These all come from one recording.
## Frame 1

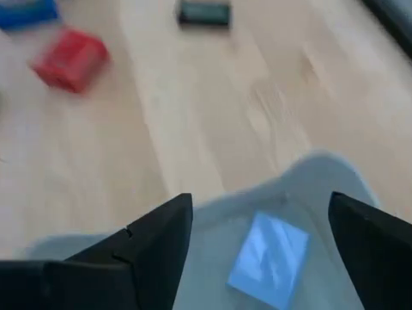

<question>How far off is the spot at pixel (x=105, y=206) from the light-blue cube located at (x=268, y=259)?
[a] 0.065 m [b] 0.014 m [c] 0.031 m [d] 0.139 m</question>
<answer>d</answer>
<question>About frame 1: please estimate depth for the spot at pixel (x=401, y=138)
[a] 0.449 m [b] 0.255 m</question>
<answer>b</answer>
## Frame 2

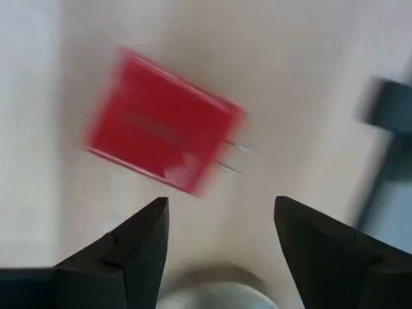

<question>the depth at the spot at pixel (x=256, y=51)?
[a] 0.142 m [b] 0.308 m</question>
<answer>a</answer>
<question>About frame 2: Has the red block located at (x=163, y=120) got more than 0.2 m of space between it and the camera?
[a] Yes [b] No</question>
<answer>b</answer>
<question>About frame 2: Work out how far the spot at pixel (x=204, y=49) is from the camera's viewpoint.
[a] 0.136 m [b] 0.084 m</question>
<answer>a</answer>
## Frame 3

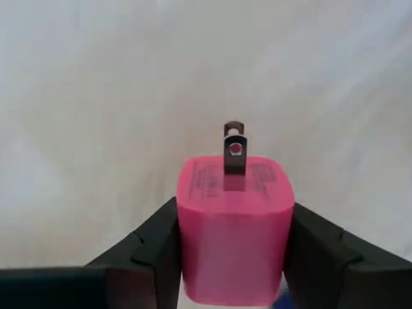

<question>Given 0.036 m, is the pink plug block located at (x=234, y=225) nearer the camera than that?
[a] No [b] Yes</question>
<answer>a</answer>
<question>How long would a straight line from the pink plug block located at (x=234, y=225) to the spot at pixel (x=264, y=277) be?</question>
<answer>0.021 m</answer>
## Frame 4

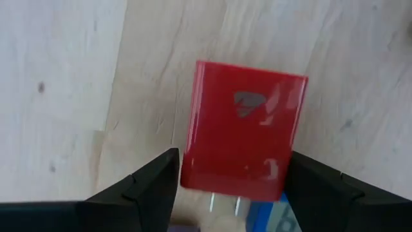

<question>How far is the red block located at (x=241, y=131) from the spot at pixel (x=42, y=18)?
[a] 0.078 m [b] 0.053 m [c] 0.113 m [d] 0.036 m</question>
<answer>c</answer>
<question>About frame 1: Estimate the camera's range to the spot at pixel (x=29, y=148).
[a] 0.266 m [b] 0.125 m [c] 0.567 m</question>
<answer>a</answer>
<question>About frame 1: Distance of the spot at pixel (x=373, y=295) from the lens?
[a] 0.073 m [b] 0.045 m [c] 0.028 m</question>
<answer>a</answer>
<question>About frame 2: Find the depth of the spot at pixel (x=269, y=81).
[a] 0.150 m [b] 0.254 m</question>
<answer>a</answer>
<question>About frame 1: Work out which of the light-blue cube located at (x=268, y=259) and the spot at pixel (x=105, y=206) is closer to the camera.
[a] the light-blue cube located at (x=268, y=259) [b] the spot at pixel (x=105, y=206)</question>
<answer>a</answer>
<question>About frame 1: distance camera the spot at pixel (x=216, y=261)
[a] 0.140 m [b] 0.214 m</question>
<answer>b</answer>
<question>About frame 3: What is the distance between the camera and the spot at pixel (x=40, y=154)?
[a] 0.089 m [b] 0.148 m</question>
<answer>b</answer>
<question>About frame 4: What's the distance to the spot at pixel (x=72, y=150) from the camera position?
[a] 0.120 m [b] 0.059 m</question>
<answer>a</answer>
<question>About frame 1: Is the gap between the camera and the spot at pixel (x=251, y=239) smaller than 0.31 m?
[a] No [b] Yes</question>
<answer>b</answer>
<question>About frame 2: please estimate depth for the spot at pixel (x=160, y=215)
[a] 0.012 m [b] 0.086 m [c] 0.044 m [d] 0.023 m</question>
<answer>b</answer>
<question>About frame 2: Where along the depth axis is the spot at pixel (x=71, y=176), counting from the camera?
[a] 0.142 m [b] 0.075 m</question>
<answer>a</answer>
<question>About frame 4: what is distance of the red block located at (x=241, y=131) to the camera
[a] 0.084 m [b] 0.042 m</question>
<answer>a</answer>
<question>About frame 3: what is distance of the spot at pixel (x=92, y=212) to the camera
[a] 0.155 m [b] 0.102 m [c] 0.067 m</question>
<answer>a</answer>
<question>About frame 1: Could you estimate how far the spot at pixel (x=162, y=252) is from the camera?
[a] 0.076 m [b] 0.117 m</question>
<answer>a</answer>
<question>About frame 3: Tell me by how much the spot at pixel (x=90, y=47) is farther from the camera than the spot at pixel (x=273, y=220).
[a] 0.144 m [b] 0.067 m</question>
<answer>b</answer>
